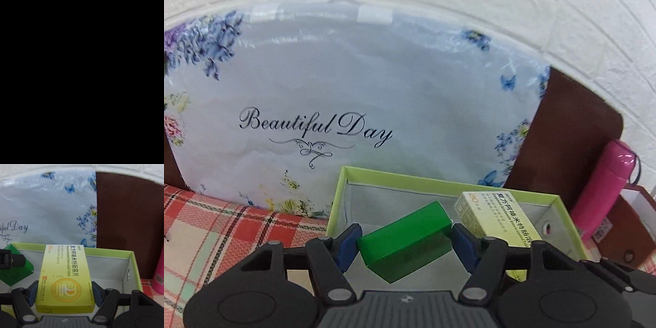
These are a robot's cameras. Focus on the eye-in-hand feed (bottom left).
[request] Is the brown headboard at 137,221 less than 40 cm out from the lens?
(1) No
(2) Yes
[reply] (2)
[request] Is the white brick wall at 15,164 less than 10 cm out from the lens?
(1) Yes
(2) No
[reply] (2)
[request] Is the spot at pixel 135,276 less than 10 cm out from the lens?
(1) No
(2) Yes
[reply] (1)
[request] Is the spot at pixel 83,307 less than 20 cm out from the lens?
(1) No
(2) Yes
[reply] (2)
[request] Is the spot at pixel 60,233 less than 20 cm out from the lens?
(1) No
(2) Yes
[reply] (1)
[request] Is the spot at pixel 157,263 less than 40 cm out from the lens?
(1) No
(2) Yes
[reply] (2)
